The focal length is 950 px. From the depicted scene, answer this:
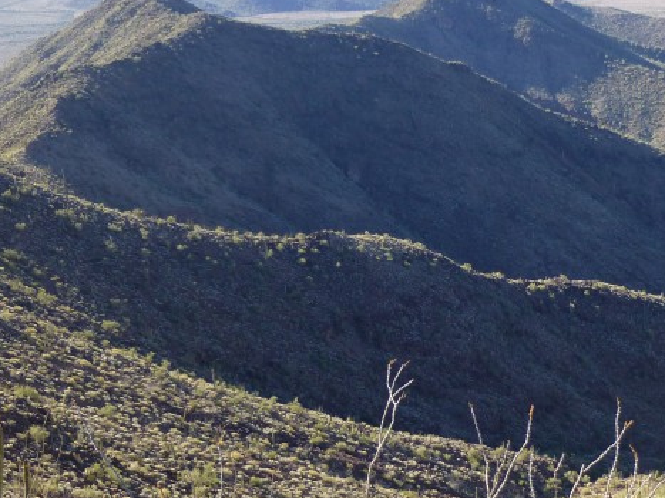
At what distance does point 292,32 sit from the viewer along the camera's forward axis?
44090 mm

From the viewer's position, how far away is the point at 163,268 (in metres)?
22.7

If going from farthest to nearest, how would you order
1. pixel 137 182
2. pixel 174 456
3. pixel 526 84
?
pixel 526 84, pixel 137 182, pixel 174 456

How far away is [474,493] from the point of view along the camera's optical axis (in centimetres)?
1606

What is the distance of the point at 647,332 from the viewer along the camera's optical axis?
2438 centimetres

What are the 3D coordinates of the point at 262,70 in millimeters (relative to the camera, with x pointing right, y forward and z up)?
(-2745, 40173, 7274)

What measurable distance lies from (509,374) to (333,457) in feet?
23.4

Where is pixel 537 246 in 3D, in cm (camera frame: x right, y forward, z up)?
(743, 3389, 10)

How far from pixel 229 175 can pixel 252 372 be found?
549 inches

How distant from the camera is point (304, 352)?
21.6 metres

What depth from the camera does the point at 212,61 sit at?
39180mm

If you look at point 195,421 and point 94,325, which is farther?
point 94,325

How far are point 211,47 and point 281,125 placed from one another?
5233 millimetres

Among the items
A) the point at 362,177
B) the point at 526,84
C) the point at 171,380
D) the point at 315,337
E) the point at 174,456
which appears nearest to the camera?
the point at 174,456

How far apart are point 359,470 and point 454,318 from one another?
25.8 feet

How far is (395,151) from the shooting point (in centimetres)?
3842

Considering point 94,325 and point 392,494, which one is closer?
point 392,494

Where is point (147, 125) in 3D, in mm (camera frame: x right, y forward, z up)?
(-6210, 34029, 4167)

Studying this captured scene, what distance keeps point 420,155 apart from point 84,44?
2210cm

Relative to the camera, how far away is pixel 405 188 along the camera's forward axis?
3667 cm

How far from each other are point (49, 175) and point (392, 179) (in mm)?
13723

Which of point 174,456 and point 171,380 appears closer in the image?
point 174,456

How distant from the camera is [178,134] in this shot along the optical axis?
34316 millimetres
